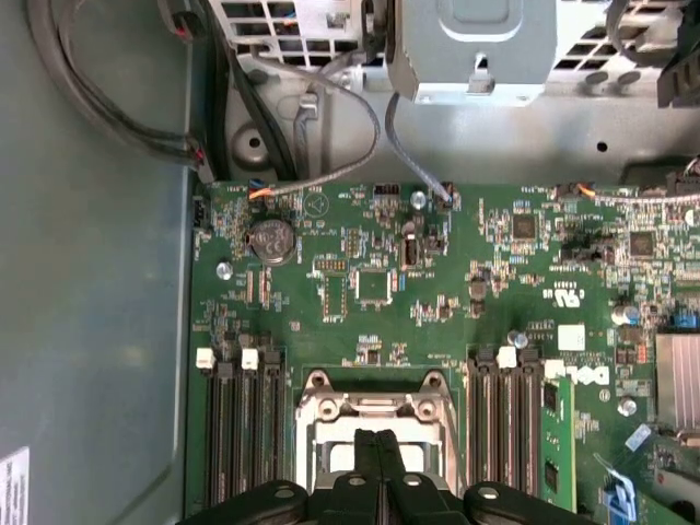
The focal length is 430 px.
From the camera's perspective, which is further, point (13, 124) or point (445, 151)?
point (445, 151)

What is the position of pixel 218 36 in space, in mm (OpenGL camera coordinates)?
(-66, 115, -213)

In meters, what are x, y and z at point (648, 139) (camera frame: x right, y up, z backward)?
(0.159, 0.068, -0.228)

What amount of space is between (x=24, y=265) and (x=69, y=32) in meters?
0.061

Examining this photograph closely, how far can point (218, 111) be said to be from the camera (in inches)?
9.02

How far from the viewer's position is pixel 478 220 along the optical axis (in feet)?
0.697

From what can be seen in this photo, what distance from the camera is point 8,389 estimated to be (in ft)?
0.333

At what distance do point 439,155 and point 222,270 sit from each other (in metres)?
0.126

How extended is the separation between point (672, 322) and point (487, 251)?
0.096 m

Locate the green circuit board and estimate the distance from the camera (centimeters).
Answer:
[459, 286], 21.0 centimeters

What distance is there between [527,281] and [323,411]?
11.6 cm

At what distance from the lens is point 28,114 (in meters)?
0.107

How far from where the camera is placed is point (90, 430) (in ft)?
0.441

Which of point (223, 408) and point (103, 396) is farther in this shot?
point (223, 408)

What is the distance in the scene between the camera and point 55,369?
11.8 cm

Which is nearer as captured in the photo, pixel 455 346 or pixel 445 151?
pixel 455 346

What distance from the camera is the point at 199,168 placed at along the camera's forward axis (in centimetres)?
20.1

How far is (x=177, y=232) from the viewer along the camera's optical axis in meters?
0.202
